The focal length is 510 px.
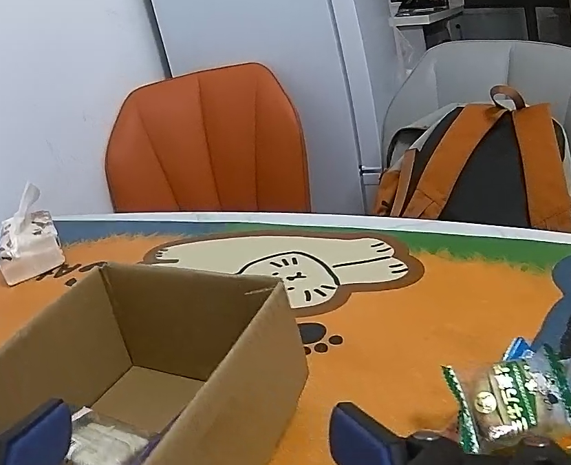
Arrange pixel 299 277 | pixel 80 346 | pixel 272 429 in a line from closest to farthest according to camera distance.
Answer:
pixel 272 429 < pixel 80 346 < pixel 299 277

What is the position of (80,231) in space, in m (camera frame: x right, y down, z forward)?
(-0.319, -0.005, 0.764)

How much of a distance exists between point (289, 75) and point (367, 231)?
28.56 inches

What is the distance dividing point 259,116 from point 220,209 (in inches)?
9.86

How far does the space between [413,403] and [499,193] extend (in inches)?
20.62

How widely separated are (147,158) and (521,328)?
0.995 m

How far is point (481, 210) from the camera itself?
0.765 meters

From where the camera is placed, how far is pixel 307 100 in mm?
1218

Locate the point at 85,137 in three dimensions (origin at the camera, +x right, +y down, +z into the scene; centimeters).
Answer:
(-45.6, -22.9, 111.9)

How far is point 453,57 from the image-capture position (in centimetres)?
95.5

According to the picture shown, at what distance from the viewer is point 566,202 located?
2.306 feet

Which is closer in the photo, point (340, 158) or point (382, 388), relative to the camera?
point (382, 388)

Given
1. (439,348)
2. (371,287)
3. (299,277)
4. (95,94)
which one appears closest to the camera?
(439,348)

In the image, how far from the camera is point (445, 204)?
800mm

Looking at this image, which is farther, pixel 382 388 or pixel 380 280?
pixel 380 280

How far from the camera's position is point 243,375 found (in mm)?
260

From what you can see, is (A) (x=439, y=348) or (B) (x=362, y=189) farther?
(B) (x=362, y=189)

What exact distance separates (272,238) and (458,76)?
579 mm

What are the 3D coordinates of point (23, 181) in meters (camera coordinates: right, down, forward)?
(-0.540, -0.117, 0.971)

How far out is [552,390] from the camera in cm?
26.7

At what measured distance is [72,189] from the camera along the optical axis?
1.090 m

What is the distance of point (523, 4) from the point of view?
269.3cm

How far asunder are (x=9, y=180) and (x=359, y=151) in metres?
0.795
